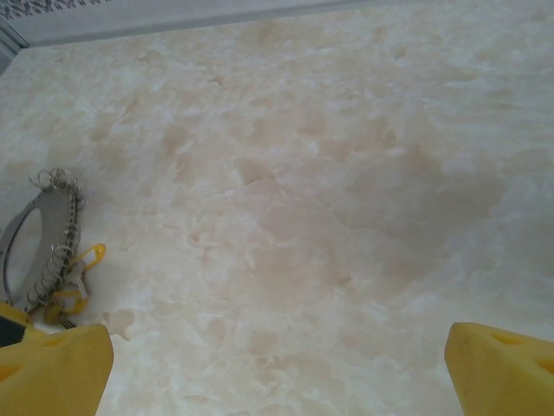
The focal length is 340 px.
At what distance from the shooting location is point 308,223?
0.311 m

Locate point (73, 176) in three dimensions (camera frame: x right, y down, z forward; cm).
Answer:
(-26.9, -4.7, 44.6)

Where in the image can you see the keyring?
[58, 251]

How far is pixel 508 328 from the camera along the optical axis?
23.0 cm

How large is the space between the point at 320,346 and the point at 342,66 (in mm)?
299

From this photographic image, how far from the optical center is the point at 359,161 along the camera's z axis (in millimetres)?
324

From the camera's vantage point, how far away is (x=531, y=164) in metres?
0.274

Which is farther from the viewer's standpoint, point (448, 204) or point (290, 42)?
point (290, 42)

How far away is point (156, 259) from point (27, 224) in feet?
0.714

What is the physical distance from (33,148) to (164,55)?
0.791 ft

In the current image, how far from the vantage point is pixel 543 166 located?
10.63 inches

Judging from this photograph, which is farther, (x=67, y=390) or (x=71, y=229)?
(x=71, y=229)

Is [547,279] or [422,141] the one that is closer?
[547,279]

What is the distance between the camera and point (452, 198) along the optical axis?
281 millimetres

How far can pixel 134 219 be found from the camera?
0.378m

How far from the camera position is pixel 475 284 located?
24.7 centimetres

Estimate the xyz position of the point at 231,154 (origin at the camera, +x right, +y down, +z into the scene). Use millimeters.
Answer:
(-50, -63, 376)

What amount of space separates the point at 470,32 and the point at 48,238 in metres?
0.528
